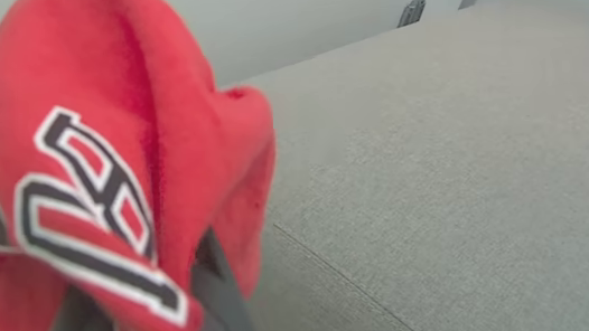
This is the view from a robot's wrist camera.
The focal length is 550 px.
Seen from the camera, the spot at x=522, y=21 lies further off than the spot at x=432, y=287 by about 62.1 cm.
From the lens, the spot at x=334, y=308 is about 44.1 cm away.
Relative to the camera, the spot at x=295, y=208 sits at a depth of 48.2 cm.
The camera sees the spot at x=449, y=74 at a depth of 74.4 cm.
From where the picture was taken, the spot at x=547, y=273 is about 46.8 cm away.
The z-distance from the camera to the spot at x=298, y=245 is 46.5 cm.
